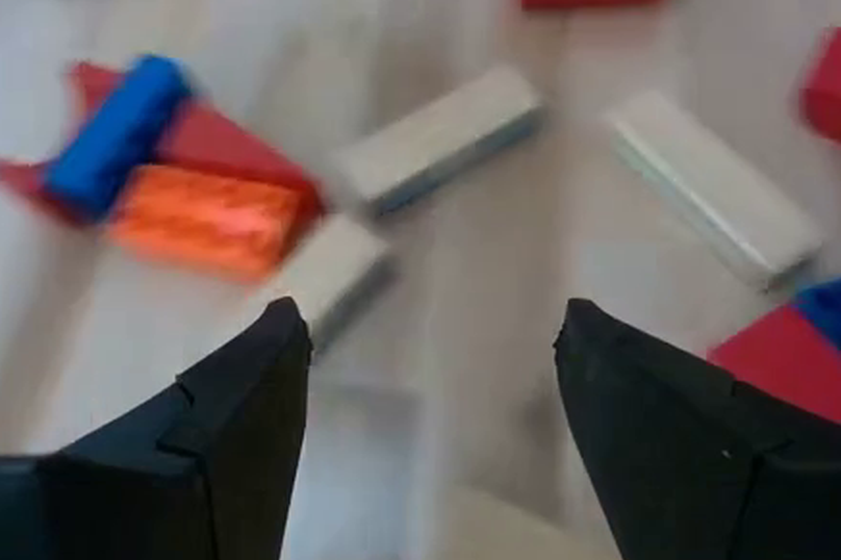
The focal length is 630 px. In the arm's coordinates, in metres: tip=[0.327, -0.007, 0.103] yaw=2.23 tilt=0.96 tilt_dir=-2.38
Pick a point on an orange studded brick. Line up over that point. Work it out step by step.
Orange studded brick: pixel (206, 220)
Going straight down, the gripper lands at: (456, 466)
Error right in the image ≈ -0.080 m
Error up in the image ≈ 0.080 m
Image right, in the arm's axes = (cos(yaw), sin(yaw)) = (cos(2.23), sin(2.23)) = (-0.612, 0.790)
Image up, in the arm's axes = (-sin(yaw), cos(yaw)) = (-0.790, -0.612)
Move = error right * image right + error up * image up = -0.080 * (-0.612, 0.790) + 0.080 * (-0.790, -0.612) = (-0.014, -0.112) m
Target = tip + move = (0.327, -0.007) + (-0.014, -0.112) = (0.313, -0.119) m
Distance to move = sqrt((-0.014)^2 + (-0.112)^2) = 0.113 m
Lined up to begin with (within 0.02 m)? 0.113 >= 0.02, so no
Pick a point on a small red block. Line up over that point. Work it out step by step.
Small red block: pixel (780, 356)
Going straight down, the gripper lands at: (456, 466)
Error right in the image ≈ 0.085 m
Error up in the image ≈ 0.015 m
Image right, in the arm's axes = (cos(yaw), sin(yaw)) = (cos(2.23), sin(2.23)) = (-0.612, 0.790)
Image up, in the arm's axes = (-sin(yaw), cos(yaw)) = (-0.790, -0.612)
Move = error right * image right + error up * image up = 0.085 * (-0.612, 0.790) + 0.015 * (-0.790, -0.612) = (-0.064, 0.058) m
Target = tip + move = (0.327, -0.007) + (-0.064, 0.058) = (0.263, 0.051) m
Distance to move = sqrt((-0.064)^2 + 0.058^2) = 0.086 m
Lined up to begin with (within 0.02 m)? 0.086 >= 0.02, so no
